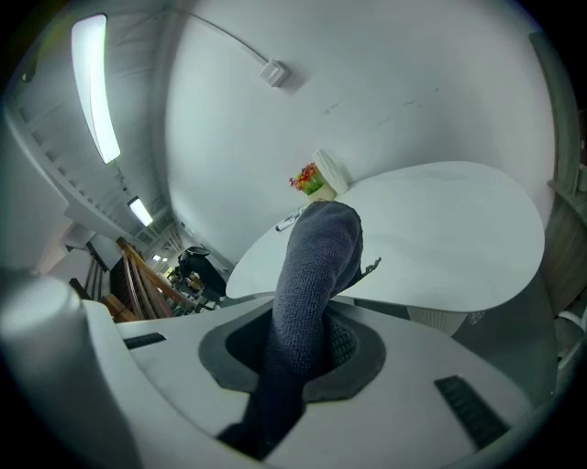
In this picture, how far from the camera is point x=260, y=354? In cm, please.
7.2
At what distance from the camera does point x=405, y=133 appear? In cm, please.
35.3
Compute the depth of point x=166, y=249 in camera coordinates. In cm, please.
351.4
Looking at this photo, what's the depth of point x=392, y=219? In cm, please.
28.9
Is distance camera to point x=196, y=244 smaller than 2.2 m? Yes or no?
No.
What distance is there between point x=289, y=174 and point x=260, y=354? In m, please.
0.766
